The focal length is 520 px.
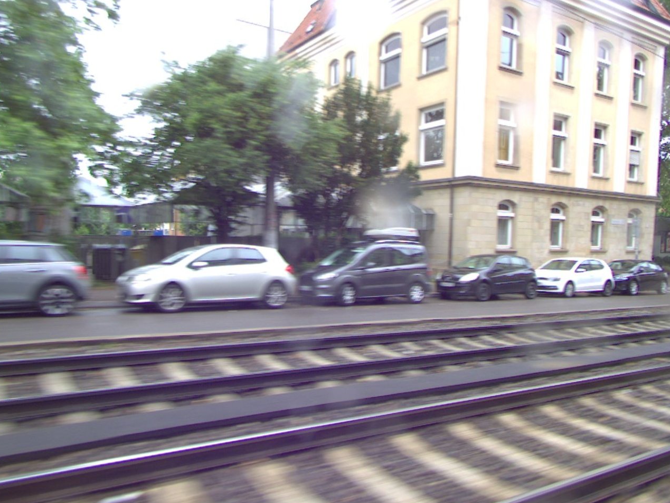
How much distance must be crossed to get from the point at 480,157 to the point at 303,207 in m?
9.72

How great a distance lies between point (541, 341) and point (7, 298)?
30.9 feet

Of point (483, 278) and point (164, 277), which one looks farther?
point (483, 278)

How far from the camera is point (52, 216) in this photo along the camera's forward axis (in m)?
14.9

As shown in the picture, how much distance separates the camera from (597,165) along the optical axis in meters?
29.7

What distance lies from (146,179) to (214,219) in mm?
3161

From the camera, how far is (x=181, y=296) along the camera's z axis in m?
11.3

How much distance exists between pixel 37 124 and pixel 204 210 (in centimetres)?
622

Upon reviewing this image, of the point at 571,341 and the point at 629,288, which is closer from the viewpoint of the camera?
the point at 571,341

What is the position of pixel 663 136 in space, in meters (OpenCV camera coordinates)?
(22.82, -7.70, 38.26)

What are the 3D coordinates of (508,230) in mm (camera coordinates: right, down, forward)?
(8134, -938, 25324)

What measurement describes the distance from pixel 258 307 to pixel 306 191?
709 centimetres

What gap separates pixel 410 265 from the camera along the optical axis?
15156 millimetres

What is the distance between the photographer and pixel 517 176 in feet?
83.2

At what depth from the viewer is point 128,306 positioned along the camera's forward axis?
10887 mm

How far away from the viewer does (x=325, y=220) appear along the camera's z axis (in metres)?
18.5

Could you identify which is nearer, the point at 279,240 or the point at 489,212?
the point at 279,240

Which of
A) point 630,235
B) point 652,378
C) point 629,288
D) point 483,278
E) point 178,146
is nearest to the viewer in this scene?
point 652,378

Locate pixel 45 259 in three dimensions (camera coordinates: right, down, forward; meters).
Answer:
(-5.65, 0.14, 9.73)

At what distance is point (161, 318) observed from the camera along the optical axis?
9196mm

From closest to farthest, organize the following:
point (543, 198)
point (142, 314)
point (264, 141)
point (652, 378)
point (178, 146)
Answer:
1. point (652, 378)
2. point (142, 314)
3. point (178, 146)
4. point (264, 141)
5. point (543, 198)

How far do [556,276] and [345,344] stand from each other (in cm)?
1415

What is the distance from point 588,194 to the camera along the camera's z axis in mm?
28605
